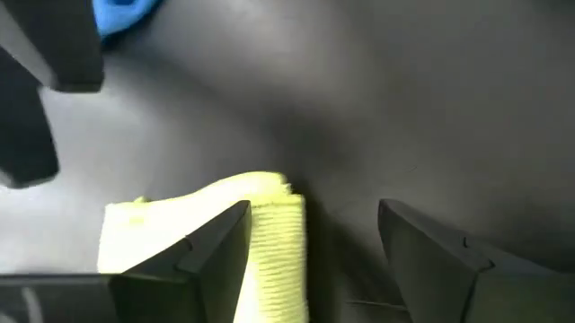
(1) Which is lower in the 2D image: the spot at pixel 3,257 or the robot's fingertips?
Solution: the spot at pixel 3,257
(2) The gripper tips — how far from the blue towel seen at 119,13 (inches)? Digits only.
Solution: 11.5
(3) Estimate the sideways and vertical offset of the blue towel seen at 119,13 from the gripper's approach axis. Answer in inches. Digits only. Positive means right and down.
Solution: [-6.9, -3.8]
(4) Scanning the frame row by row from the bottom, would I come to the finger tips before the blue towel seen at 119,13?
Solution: yes
